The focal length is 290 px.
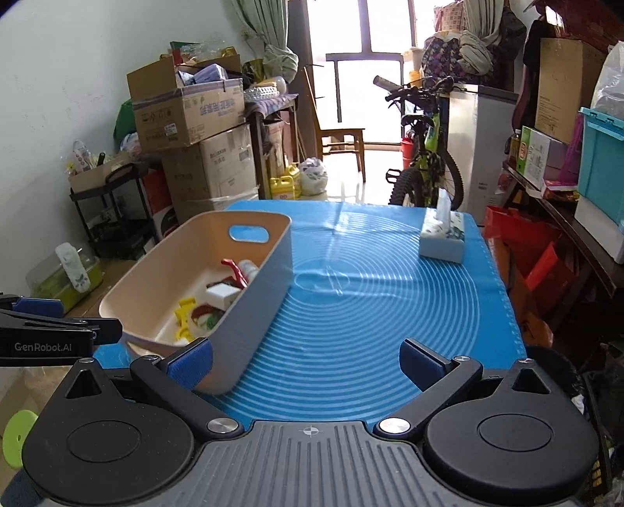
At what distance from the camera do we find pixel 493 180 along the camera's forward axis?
132.7 centimetres

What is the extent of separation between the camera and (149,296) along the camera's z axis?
401 mm

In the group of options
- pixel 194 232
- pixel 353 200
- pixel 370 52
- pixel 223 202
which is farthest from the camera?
pixel 370 52

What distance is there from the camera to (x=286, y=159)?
1966 millimetres

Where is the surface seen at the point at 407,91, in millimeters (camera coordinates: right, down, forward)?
(466, -806, 1231)

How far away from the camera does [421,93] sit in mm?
1236

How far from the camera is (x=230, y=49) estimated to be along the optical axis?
62.79 inches

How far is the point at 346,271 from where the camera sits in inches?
20.52

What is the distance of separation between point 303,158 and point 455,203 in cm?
118.8

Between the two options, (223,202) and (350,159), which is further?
(350,159)

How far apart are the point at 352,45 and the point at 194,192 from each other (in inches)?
101.27

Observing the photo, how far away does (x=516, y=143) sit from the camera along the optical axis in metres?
1.009

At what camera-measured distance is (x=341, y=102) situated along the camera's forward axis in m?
2.920

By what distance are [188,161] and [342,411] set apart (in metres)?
1.087

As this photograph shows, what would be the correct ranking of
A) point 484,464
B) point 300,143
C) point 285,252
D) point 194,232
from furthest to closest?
point 300,143, point 194,232, point 285,252, point 484,464

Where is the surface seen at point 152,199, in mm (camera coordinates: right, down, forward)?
(-701, -249, 1138)

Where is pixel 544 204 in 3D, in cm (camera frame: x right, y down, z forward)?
(79.7, -18.5, 76.2)

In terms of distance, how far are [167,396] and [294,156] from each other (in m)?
2.196

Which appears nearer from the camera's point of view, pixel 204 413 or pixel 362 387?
pixel 204 413

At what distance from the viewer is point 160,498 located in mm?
31

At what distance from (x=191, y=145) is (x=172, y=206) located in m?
0.401

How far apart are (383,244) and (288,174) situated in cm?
138.8
